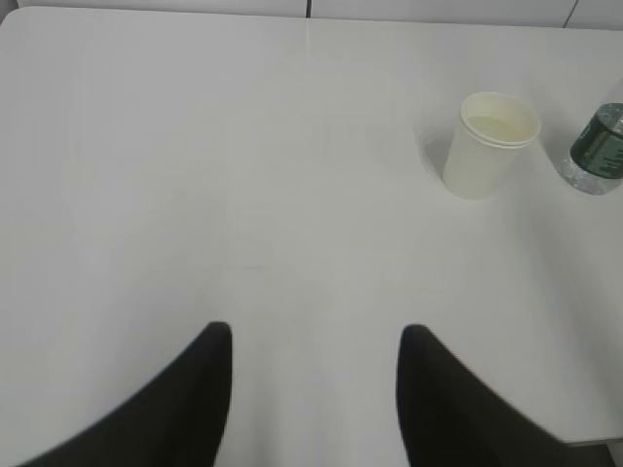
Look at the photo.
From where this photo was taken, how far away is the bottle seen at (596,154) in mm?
467
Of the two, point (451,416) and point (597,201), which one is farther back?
point (597,201)
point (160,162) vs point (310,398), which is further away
point (160,162)
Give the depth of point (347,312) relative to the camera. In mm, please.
381
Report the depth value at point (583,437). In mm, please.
337
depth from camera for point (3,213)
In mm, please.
411
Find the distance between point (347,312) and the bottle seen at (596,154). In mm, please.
295
